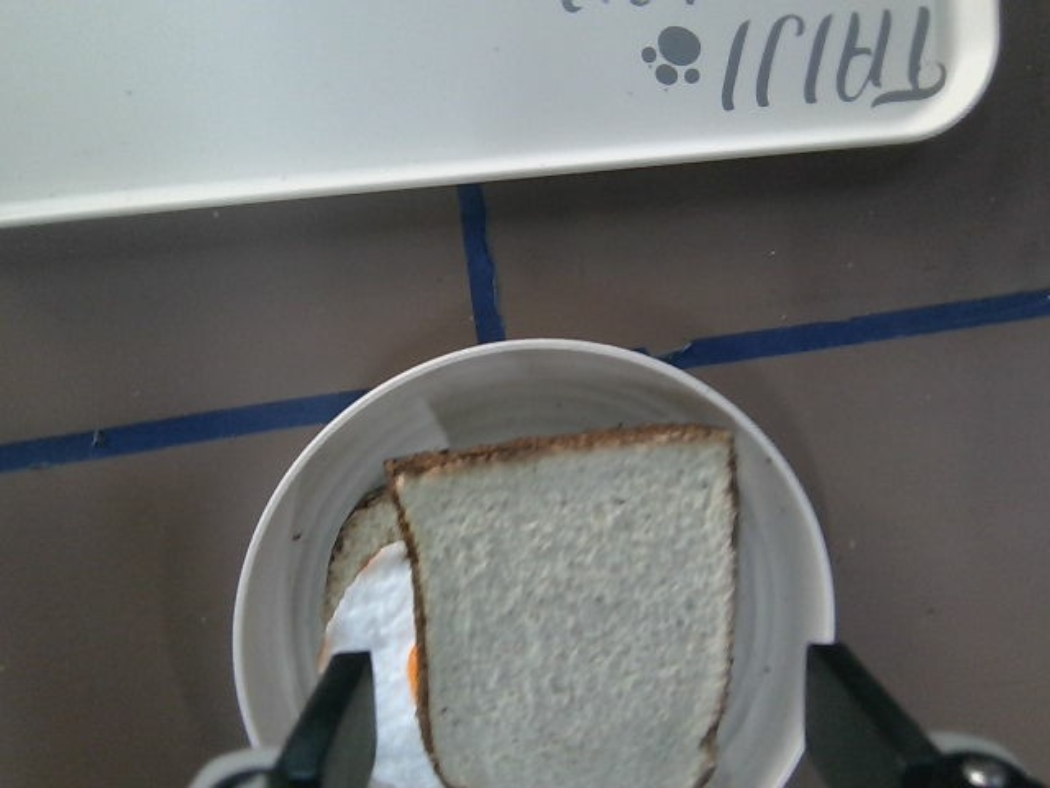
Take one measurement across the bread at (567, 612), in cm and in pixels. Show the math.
Actual size ≈ 9.9 cm
Endpoints: (417, 623), (731, 602)
Size in the image = sqrt((731 - 417)^2 + (623 - 602)^2) = 315 px
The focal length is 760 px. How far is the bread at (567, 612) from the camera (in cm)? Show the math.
Distance = focal length * actual size / size in the image = 760 * 9.9 / 315 = 23.9 cm
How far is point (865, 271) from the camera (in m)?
0.271
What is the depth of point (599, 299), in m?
0.267
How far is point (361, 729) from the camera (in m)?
0.136
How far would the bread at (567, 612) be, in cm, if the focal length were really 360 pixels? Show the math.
Distance = focal length * actual size / size in the image = 360 * 9.9 / 315 = 11.3 cm
